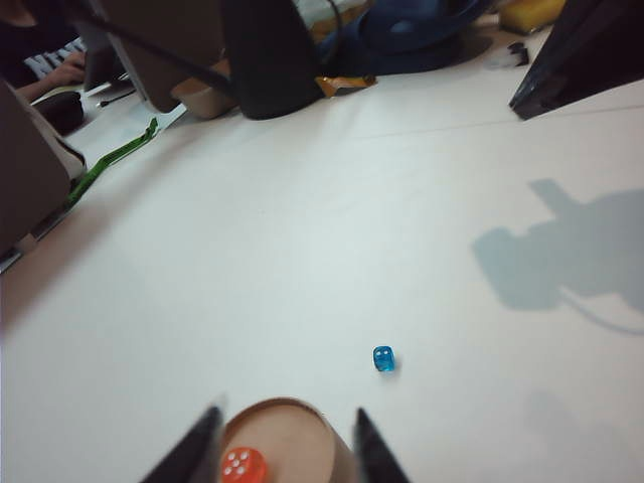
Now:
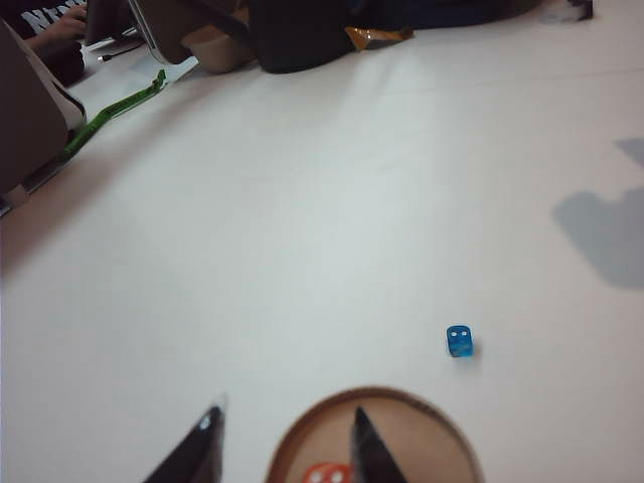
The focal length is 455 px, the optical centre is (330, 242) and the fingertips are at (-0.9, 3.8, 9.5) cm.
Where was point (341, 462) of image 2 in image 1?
[260, 456]
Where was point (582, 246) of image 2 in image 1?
[490, 275]
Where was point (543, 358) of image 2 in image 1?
[448, 371]
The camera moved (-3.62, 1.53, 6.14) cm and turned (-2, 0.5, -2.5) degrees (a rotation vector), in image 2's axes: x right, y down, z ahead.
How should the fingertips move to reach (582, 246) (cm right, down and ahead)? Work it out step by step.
In image 1: (490, 275)
Lens distortion: small
Corrected for the turn = (490, 275) rotated by (2, -0.5, 2.5) degrees = (484, 266)
Disparity in x = 484 - 582 = -98 px
Pixels from centre = 484 - 330 = 154 px
Depth = (focal length * move right - pixels from centre * move ahead) / disparity = (455 * (-3.62) - 154 * 6.14) / (-98) = (-1647.1 - 945.56) / (-98) = -2592.66 / (-98) = 26.5 cm
Right of the camera ~ 14.5 cm
Down from the camera ~ 0.2 cm
From the fingertips = (right, down, depth) - fingertips = (14.5, 0.2, 26.5) - (-0.9, 3.8, 9.5) = (15.4, -3.6, 17.0) cm
Between the fingers? no
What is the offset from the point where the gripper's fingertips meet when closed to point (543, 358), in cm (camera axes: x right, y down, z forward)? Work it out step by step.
In image 1: (448, 371)
Lens distortion: small
Corrected for the turn = (448, 371) rotated by (2, -0.5, 2.5) degrees = (437, 359)
Disparity in x = 437 - 543 = -106 px
Pixels from centre = 437 - 330 = 107 px
Depth = (focal length * move right - pixels from centre * move ahead) / disparity = (455 * (-3.62) - 107 * 6.14) / (-106) = (-1647.1 - 656.98) / (-106) = -2304.08 / (-106) = 21.7 cm
Right of the camera = (x - centre x) * depth / focal length = (543 - 330) * 21.7 / 455 = 10.2 cm
Down from the camera = (y - centre y) * depth / focal length = (358 - 242) * 21.7 / 455 = 5.5 cm
From the fingertips = (right, down, depth) - fingertips = (10.2, 5.5, 21.7) - (-0.9, 3.8, 9.5) = (11.1, 1.7, 12.2) cm
Between the fingers? no
